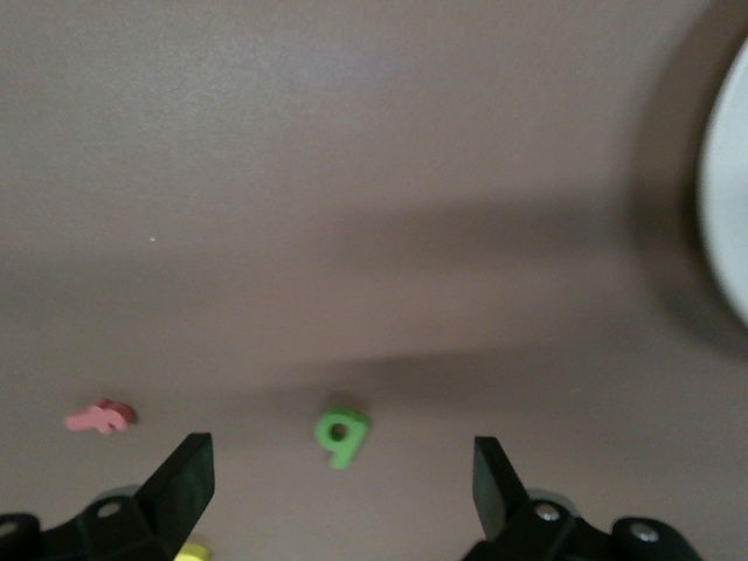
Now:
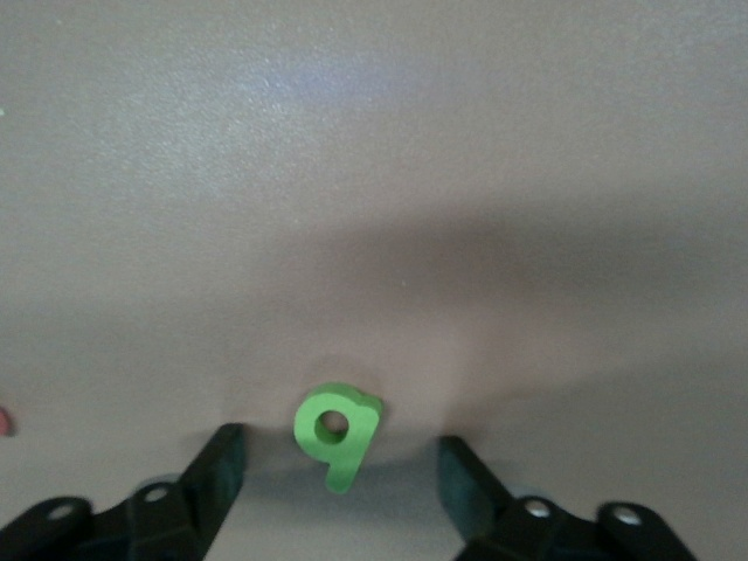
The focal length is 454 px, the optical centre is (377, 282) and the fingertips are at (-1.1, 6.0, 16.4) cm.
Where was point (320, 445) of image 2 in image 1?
[328, 440]
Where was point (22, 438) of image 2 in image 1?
[141, 427]
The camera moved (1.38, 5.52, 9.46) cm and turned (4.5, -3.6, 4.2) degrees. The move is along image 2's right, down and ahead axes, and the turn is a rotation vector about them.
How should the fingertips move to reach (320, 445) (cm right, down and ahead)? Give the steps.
Match in image 1: (328, 440)
Lens distortion: small
Corrected for the turn = (328, 440) rotated by (-4.5, 3.6, -4.2) degrees = (369, 483)
Shift in x = 369 - 320 = 49 px
Pixels from centre = 369 - 377 = -8 px
Depth = (focal length · move right - pixels from centre · move ahead) / shift = (454 · 1.38 - (-8) · 9.46) / 49 = (626.52 - (-75.68)) / 49 = 702.2 / 49 = 14.3 cm
Right of the camera = (x - centre x) · depth / focal length = (320 - 377) · 14.3 / 454 = -1.8 cm
Down from the camera = (y - centre y) · depth / focal length = (445 - 282) · 14.3 / 454 = 5.1 cm
From the fingertips = (right, down, depth) - fingertips = (-1.8, 5.1, 14.3) - (-1.1, 6.0, 16.4) = (-0.7, -0.9, -2.1) cm
Between the fingers? maybe
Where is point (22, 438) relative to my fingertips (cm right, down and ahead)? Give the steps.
Match in image 1: (141, 427)
Lens distortion: small
Corrected for the turn = (141, 427) rotated by (-4.5, 3.6, -4.2) degrees = (182, 478)
Shift in x = 182 - 22 = 160 px
Pixels from centre = 182 - 377 = -195 px
Depth = (focal length · move right - pixels from centre · move ahead) / shift = (454 · 1.38 - (-195) · 9.46) / 160 = (626.52 - (-1844.7)) / 160 = 2471.22 / 160 = 15.4 cm
Right of the camera ≈ -12.2 cm
Down from the camera ≈ 5.4 cm
From the fingertips = (right, down, depth) - fingertips = (-12.2, 5.4, 15.4) - (-1.1, 6.0, 16.4) = (-11.1, -0.6, -1.0) cm
Between the fingers? no
